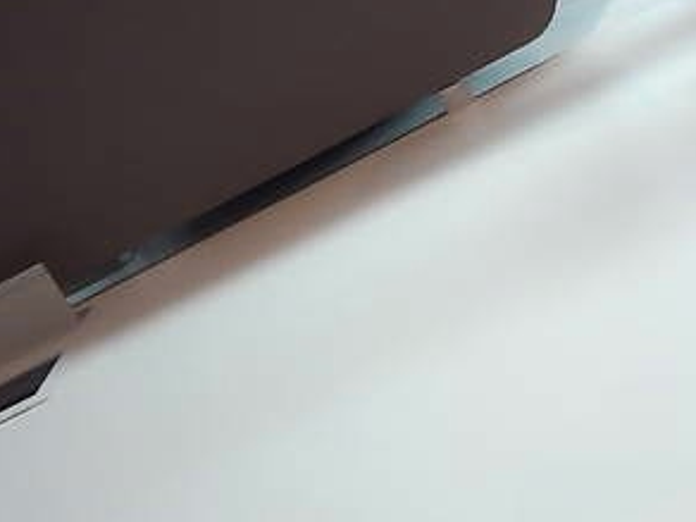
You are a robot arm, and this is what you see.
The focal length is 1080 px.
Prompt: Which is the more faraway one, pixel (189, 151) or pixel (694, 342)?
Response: The more distant is pixel (189, 151).

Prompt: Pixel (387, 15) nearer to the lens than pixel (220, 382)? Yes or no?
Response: no

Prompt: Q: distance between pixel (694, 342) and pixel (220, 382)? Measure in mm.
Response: My estimate is 302 mm.

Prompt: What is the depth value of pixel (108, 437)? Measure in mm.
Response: Maybe 647 mm.

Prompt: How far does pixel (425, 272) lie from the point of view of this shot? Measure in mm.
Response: It's roughly 604 mm from the lens.

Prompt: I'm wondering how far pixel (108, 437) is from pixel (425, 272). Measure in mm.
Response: Roughly 204 mm.

